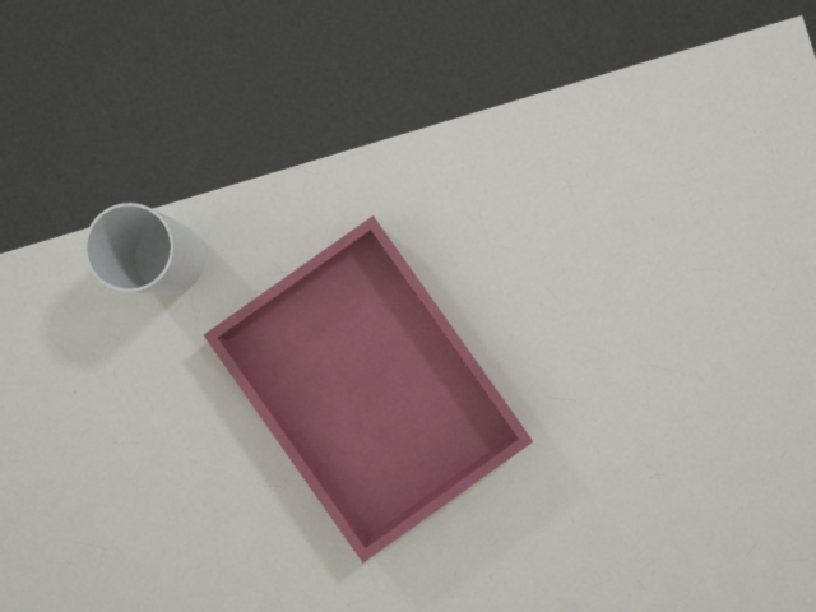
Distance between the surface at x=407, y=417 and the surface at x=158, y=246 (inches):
9.0 in
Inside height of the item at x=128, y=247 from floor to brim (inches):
3.0 in
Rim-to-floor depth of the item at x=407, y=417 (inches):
1.0 in
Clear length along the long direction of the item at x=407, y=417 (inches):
7.2 in
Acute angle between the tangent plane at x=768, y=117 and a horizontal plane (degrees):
0 deg
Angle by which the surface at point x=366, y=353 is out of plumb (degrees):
90 deg
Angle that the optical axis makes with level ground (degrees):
89 deg
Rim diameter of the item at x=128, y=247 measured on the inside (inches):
2.1 in
